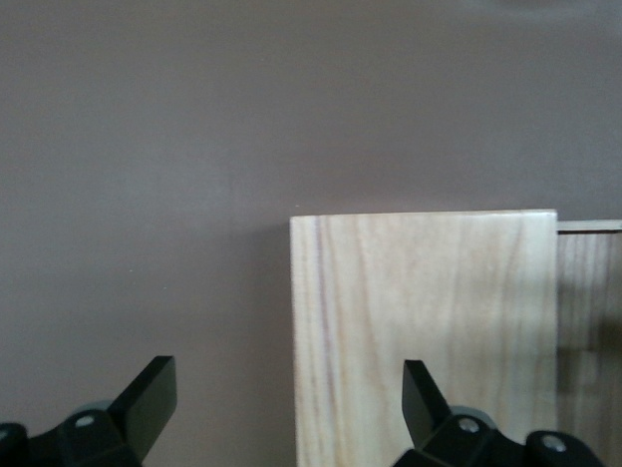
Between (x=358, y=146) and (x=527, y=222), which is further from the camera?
(x=358, y=146)

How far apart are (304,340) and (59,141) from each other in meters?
0.56

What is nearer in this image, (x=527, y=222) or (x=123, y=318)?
(x=527, y=222)

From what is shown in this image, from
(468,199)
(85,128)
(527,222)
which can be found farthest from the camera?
(85,128)

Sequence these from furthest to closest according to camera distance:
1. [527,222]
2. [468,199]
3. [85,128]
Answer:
[85,128] → [468,199] → [527,222]

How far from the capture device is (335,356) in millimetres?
392

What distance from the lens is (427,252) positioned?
1.238ft

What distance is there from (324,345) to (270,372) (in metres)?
0.26

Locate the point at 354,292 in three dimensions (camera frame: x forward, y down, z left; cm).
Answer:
(38.7, 6.0, -4.4)

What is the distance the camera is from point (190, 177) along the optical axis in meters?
0.62

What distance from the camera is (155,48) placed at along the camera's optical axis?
626mm

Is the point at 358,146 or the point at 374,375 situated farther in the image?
the point at 358,146

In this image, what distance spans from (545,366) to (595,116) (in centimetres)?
39.5

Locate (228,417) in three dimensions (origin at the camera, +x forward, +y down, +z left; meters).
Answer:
(0.631, 0.303, 0.135)

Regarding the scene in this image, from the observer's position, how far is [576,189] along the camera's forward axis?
0.56 m

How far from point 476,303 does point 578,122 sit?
0.37 m

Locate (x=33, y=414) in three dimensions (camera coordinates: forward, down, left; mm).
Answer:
(673, 317, 485)

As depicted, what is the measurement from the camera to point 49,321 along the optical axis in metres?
0.66

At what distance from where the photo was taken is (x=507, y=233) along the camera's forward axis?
14.51 inches

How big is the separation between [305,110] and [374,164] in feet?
0.45

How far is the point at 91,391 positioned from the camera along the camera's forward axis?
25.92 inches

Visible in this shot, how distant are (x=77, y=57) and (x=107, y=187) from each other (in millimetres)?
221

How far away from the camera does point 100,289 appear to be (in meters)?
0.65
